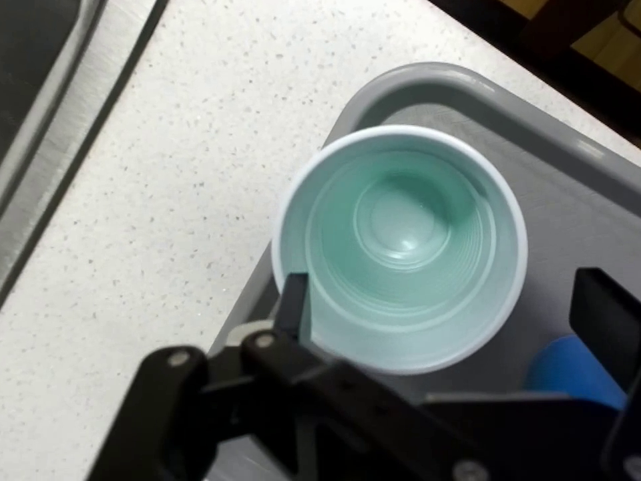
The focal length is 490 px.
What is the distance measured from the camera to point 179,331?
0.33 m

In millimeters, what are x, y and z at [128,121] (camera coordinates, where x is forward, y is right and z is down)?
(316, -121, -76)

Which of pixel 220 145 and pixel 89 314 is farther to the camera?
pixel 89 314

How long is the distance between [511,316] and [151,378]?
23.9cm

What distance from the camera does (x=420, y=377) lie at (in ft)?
1.00

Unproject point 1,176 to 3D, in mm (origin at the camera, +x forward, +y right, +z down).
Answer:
(341, -214, -44)

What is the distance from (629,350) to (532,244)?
0.538 feet

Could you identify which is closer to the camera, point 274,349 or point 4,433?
point 274,349

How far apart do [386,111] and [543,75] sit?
2.854ft

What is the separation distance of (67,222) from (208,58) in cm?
14.5

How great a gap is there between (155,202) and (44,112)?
9.3 centimetres

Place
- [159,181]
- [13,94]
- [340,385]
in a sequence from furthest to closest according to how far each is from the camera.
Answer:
[13,94] → [159,181] → [340,385]

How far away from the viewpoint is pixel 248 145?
30.4 cm

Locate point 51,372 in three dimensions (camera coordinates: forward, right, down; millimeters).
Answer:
(356, -188, 93)

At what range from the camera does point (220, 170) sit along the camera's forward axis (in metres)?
0.31

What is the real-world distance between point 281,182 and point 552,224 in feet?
0.54

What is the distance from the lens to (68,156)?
326mm

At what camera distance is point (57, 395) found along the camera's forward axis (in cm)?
35.8

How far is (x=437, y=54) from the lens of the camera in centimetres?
27.5

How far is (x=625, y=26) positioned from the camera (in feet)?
3.13

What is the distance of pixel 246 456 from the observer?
1.100 feet

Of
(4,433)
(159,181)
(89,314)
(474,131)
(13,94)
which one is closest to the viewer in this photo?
(474,131)
